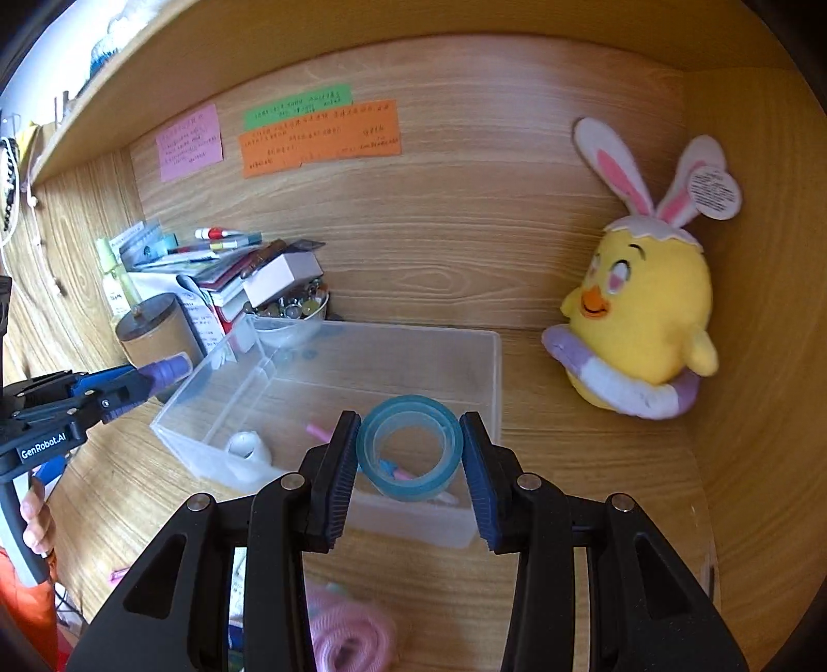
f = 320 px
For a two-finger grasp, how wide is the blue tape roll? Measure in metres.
around 0.037 m
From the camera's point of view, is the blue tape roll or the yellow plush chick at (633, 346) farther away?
the yellow plush chick
